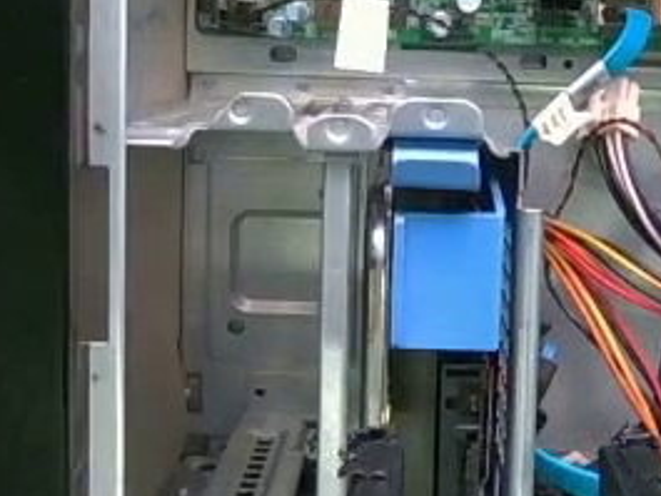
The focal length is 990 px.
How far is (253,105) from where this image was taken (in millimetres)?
184

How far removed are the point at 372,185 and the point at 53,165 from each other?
5.9 centimetres

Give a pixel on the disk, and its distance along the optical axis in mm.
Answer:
(452, 262), 189 mm

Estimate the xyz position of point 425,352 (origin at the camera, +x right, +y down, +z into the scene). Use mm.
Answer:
(19, 20, 198)

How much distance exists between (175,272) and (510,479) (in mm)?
172

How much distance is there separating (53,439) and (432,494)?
7.4 centimetres

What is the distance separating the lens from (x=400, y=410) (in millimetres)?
201

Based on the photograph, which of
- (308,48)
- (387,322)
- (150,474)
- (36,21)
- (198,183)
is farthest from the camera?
(198,183)

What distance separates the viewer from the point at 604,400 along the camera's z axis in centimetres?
34.8

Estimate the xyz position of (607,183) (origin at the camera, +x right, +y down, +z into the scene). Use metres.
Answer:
(0.091, -0.021, 0.317)

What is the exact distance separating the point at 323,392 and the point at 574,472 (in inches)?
3.29

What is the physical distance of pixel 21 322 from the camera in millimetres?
180

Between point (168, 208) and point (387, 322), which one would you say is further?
point (168, 208)

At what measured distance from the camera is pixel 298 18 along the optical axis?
0.314 meters

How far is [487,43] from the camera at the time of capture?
318 mm

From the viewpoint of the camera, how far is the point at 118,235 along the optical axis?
18.5 centimetres

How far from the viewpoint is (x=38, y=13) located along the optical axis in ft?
0.555

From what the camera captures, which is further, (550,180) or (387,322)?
(550,180)
